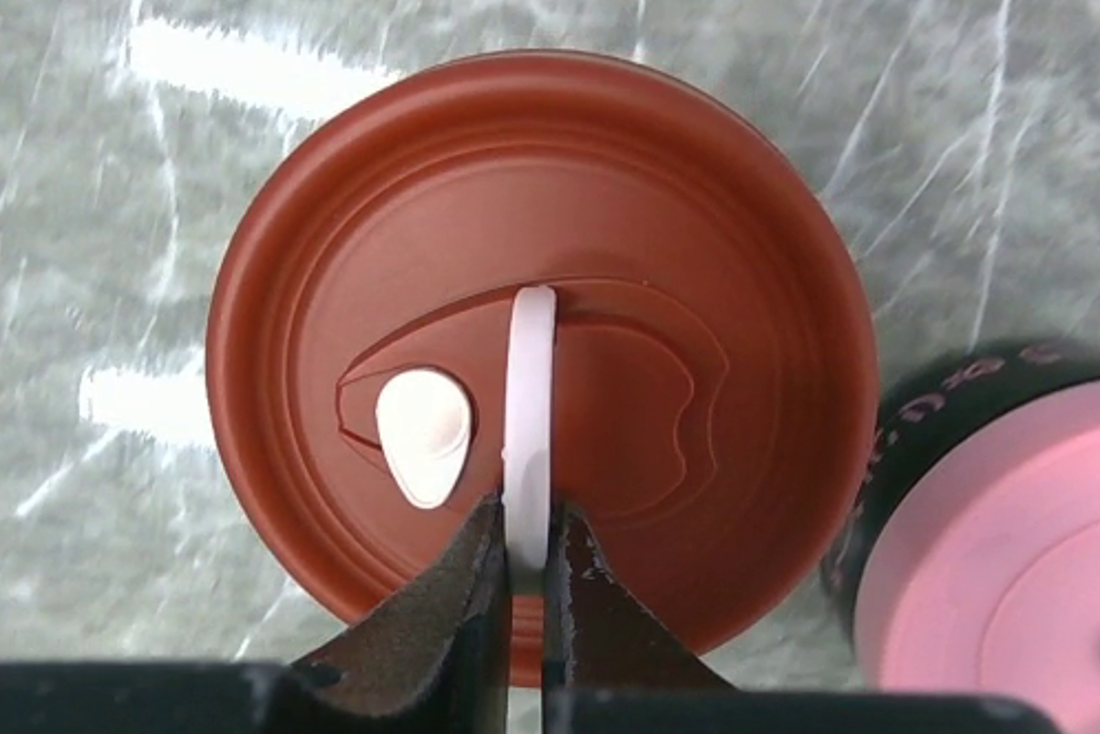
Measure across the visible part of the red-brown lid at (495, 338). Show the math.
Real size ~ 10.7 cm
Endpoints: (209, 315), (872, 370)
Size in the image = sqrt((872 - 209)**2 + (370 - 315)**2) = 665 px
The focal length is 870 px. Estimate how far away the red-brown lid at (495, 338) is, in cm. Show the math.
Depth = focal length * real size / size in the image = 870 * 10.7 / 665 = 14.0 cm
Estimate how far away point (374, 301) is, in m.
0.14
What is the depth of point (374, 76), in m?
0.23
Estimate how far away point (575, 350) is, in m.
0.14
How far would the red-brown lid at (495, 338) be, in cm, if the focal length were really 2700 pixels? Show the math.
Depth = focal length * real size / size in the image = 2700 * 10.7 / 665 = 43.4 cm
